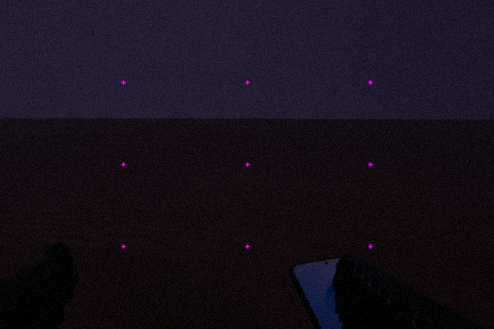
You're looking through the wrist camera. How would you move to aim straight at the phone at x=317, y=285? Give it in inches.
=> Move 4.1 inches to the right and 5.7 inches down.
